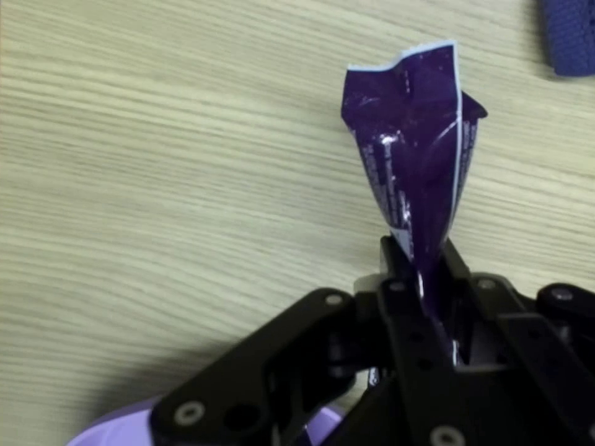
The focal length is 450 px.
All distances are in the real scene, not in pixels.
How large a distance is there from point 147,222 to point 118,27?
0.307 ft

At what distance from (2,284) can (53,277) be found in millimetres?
28

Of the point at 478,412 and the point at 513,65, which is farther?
the point at 513,65

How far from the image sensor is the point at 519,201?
0.736ft

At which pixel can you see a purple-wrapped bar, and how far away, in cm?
(410, 118), 13.2 cm

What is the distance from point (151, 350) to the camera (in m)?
0.27

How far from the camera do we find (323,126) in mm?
221

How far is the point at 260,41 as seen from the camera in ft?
0.69

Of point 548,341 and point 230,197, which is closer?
point 548,341

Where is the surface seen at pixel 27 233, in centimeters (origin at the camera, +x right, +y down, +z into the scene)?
(-14.0, 0.6, 24.8)

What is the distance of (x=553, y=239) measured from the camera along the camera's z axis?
0.23 m

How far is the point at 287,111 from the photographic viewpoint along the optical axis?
0.22 m

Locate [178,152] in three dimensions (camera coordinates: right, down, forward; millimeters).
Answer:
(-59, -35, 230)

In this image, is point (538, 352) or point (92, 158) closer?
point (538, 352)

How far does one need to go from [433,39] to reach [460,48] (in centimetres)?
1.3

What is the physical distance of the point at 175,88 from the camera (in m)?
0.22

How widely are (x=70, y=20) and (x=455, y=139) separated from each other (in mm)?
185

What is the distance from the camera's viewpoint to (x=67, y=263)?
25.2cm
